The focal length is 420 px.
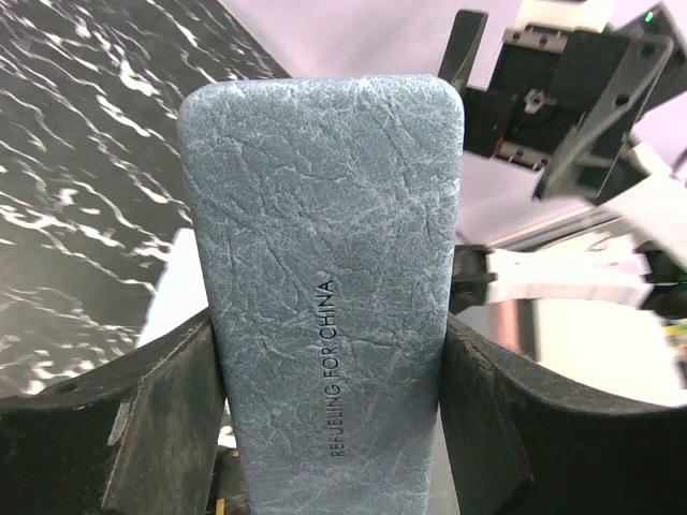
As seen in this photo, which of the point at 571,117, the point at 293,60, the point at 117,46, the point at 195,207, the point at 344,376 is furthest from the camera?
the point at 293,60

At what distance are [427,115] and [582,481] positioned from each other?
2.93 inches

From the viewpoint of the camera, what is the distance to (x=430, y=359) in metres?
0.122

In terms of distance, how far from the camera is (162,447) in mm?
80

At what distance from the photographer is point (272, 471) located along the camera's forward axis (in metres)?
0.140

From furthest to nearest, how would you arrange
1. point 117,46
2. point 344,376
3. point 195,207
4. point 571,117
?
1. point 117,46
2. point 571,117
3. point 344,376
4. point 195,207

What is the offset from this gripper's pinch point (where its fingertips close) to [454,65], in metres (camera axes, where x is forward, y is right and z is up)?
(0.162, 0.090, 0.164)

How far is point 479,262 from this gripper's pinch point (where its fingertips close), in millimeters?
484

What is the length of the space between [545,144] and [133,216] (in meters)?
0.357

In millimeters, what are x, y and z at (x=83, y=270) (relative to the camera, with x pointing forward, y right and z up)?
(336, -203, -9)

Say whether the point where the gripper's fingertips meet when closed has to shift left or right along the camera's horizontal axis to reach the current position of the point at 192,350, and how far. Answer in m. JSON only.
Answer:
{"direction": "left", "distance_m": 0.033}

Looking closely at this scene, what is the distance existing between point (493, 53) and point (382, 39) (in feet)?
0.557

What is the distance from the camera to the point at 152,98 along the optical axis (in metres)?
0.446

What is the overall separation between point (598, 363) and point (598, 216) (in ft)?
5.632

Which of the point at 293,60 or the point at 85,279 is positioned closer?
the point at 85,279

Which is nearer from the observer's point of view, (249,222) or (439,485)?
(249,222)

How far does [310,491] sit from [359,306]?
0.247ft

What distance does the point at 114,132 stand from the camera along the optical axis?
39.9cm

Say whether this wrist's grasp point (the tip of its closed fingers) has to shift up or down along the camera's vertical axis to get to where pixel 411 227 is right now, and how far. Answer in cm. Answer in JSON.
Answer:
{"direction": "up", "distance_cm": 2.7}

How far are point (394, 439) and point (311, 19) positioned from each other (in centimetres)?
66.1

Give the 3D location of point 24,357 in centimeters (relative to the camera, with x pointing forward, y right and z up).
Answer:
(28.8, -21.5, -6.8)

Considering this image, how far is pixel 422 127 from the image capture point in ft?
0.314

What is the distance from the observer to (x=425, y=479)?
14.4cm

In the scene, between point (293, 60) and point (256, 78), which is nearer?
point (256, 78)

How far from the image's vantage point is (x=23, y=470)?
5.0cm

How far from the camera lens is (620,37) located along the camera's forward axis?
271 millimetres

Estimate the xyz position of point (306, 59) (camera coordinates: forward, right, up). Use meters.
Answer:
(0.688, -0.048, 0.330)
